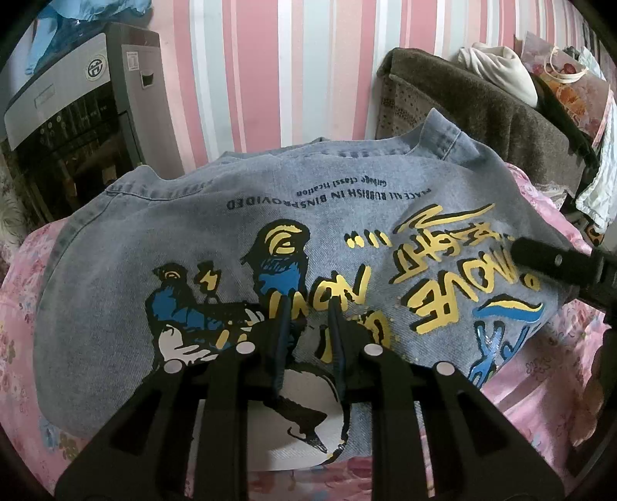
The spot at (238, 370) is how far from the camera?
Answer:
Estimated at 2.6 inches.
Length of the straight line joining the spot at (334, 98) and the spot at (219, 179)?
Answer:
approx 24.4 inches
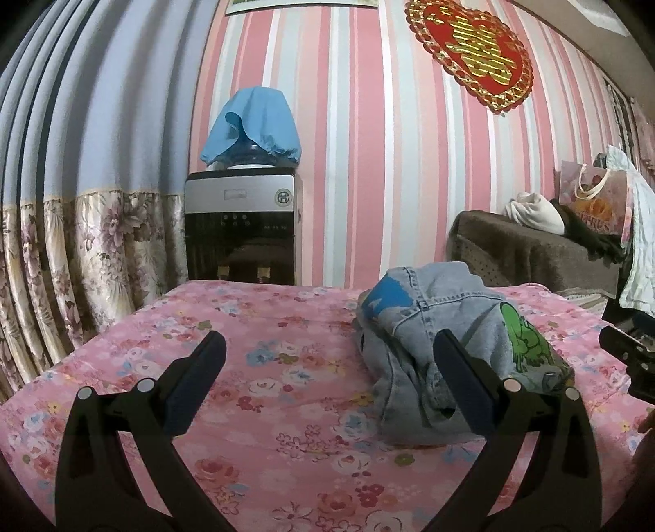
The spot at (181, 115) is how far from the camera?
Answer:
Estimated at 31.5 inches.
Length of the straight line joining the spot at (336, 460) and the spot at (124, 212)?
Answer:
approx 29.1 inches
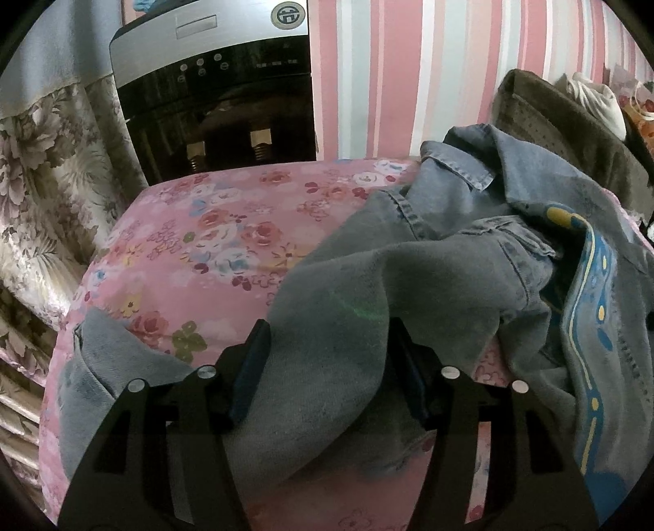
The spot at (176, 348) is how far from the camera?
Answer:
Estimated at 5.4 inches.
Length of the straight line joining the spot at (176, 348) and the spot at (321, 74)?
Answer:
approx 27.9 inches
